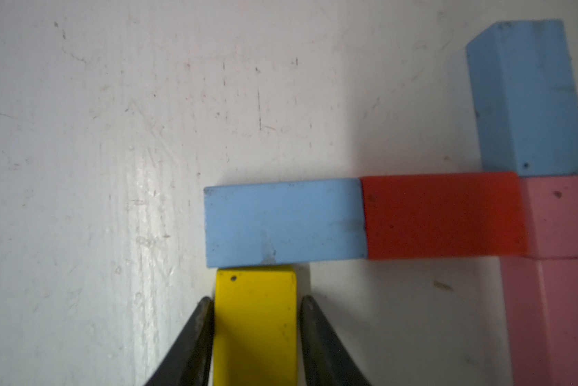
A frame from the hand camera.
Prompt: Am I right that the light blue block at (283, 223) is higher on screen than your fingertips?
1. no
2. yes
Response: 2. yes

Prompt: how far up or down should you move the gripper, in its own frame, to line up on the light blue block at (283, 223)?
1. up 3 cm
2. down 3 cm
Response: 1. up 3 cm

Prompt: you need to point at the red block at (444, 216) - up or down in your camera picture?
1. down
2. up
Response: 2. up

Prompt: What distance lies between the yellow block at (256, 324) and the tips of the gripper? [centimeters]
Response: 1 cm

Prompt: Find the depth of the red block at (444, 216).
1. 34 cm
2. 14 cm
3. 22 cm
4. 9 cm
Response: 4. 9 cm

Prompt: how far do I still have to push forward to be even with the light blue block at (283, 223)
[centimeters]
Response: 1 cm

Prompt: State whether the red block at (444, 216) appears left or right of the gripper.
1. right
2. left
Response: 1. right

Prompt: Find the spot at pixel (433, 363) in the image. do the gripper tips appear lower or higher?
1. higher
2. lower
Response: 1. higher

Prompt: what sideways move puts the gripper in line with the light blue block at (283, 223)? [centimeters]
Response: right 1 cm

